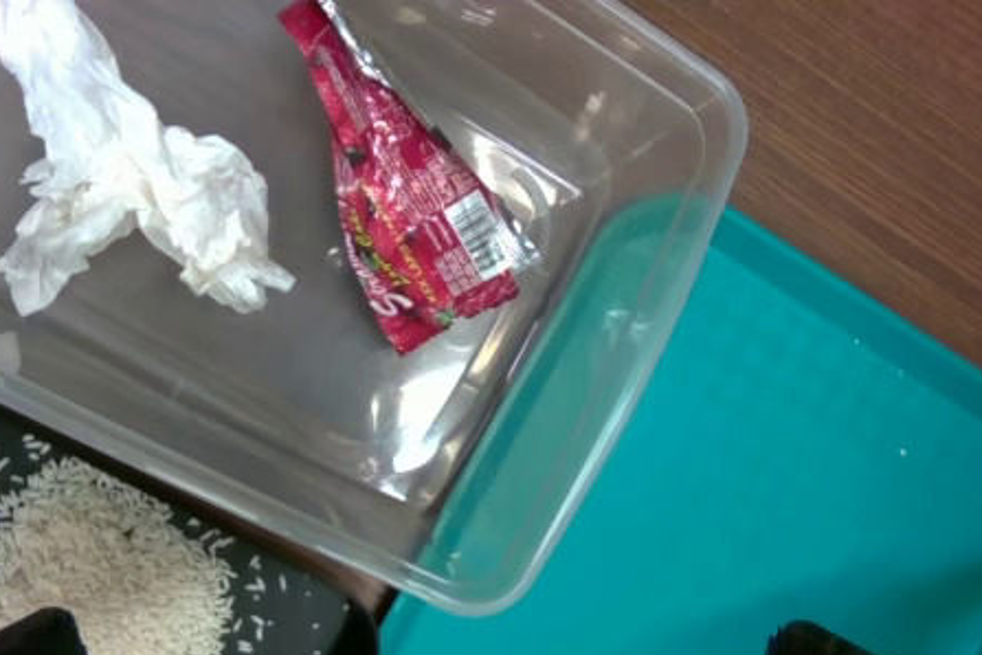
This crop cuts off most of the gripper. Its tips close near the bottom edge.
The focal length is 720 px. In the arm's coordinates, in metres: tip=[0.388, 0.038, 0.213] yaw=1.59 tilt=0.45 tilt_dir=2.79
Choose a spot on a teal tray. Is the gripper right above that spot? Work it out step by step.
Teal tray: at (838, 486)
Going straight down, the gripper lands at: (339, 455)
Gap right in the image ≈ 0.245 m
Gap up in the image ≈ -0.018 m
Image right, in the arm's axes = (cos(yaw), sin(yaw)) = (cos(1.59), sin(1.59)) = (-0.019, 1.000)
Image up, in the arm's axes = (-sin(yaw), cos(yaw)) = (-1.000, -0.019)
Move = gap right × image right + gap up × image up = 0.245 × (-0.019, 1.000) + (-0.018) × (-1.000, -0.019) = (0.013, 0.245) m
Target = tip + move = (0.388, 0.038) + (0.013, 0.245) = (0.401, 0.283) m
Length of the move = √(0.013² + 0.245²) = 0.245 m
Lined up (within 0.02 m)? 0.245 ≥ 0.02, so no
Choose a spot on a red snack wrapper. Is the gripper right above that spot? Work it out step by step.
Red snack wrapper: at (433, 249)
Going straight down, the gripper lands at: (339, 455)
Gap right in the image ≈ 0.036 m
Gap up in the image ≈ 0.085 m
Image right, in the arm's axes = (cos(yaw), sin(yaw)) = (cos(1.59), sin(1.59)) = (-0.019, 1.000)
Image up, in the arm's axes = (-sin(yaw), cos(yaw)) = (-1.000, -0.019)
Move = gap right × image right + gap up × image up = 0.036 × (-0.019, 1.000) + 0.085 × (-1.000, -0.019) = (-0.086, 0.034) m
Target = tip + move = (0.388, 0.038) + (-0.086, 0.034) = (0.302, 0.072) m
Length of the move = √((-0.086)² + 0.034²) = 0.092 m
Lined up (within 0.02 m)? 0.092 ≥ 0.02, so no
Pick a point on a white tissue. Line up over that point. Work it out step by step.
White tissue: at (126, 176)
Going straight down, the gripper lands at: (339, 455)
Gap right in the image ≈ -0.076 m
Gap up in the image ≈ 0.102 m
Image right, in the arm's axes = (cos(yaw), sin(yaw)) = (cos(1.59), sin(1.59)) = (-0.019, 1.000)
Image up, in the arm's axes = (-sin(yaw), cos(yaw)) = (-1.000, -0.019)
Move = gap right × image right + gap up × image up = -0.076 × (-0.019, 1.000) + 0.102 × (-1.000, -0.019) = (-0.101, -0.078) m
Target = tip + move = (0.388, 0.038) + (-0.101, -0.078) = (0.287, -0.040) m
Length of the move = √((-0.101)² + (-0.078)²) = 0.128 m
Already lined up (within 0.02 m)? 0.128 ≥ 0.02, so no
